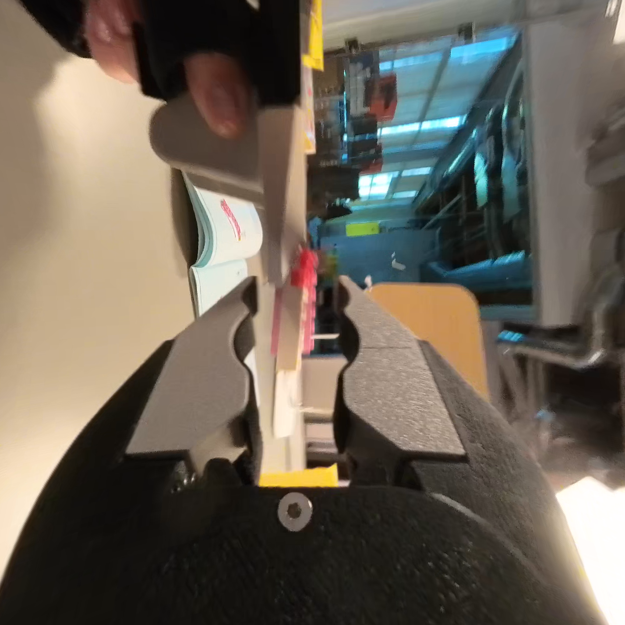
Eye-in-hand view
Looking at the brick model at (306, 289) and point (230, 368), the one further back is the brick model at (306, 289).
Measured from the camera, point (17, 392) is 4.4 in away.
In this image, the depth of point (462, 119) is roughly 199.2 in.
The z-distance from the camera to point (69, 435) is 5.3 in.
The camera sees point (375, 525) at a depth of 2.0 in.
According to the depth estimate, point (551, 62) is 102.4 in from the camera.
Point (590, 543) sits 25.5 in from the camera.
